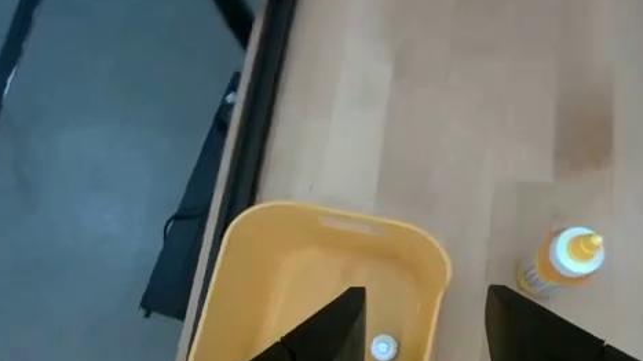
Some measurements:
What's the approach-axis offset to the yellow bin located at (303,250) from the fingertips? 21.9 cm more.
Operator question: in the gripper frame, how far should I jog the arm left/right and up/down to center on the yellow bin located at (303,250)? The in-plane displacement from the gripper axis to the yellow bin located at (303,250) amounts to 7.6 cm to the left and 8.0 cm down.
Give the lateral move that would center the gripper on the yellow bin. Roughly 7.6 cm to the left for the yellow bin.
